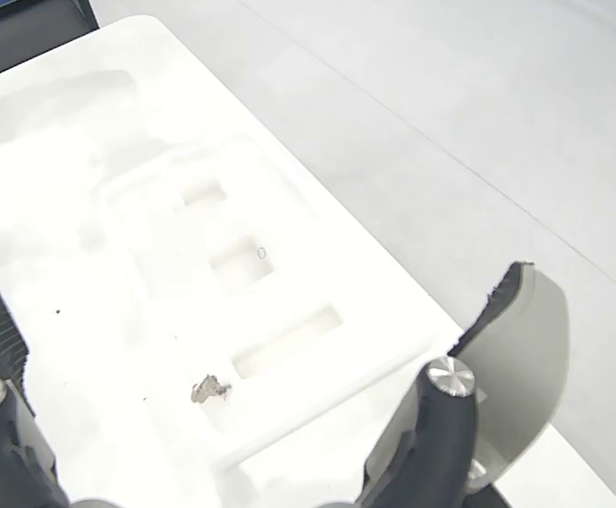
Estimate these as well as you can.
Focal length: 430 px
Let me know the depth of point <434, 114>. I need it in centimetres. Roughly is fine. 140
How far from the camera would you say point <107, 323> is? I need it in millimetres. 388
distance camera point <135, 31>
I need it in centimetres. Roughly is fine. 63
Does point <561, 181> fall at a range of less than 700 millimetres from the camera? No.
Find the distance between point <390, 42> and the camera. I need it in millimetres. 1586
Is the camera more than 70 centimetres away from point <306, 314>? No.
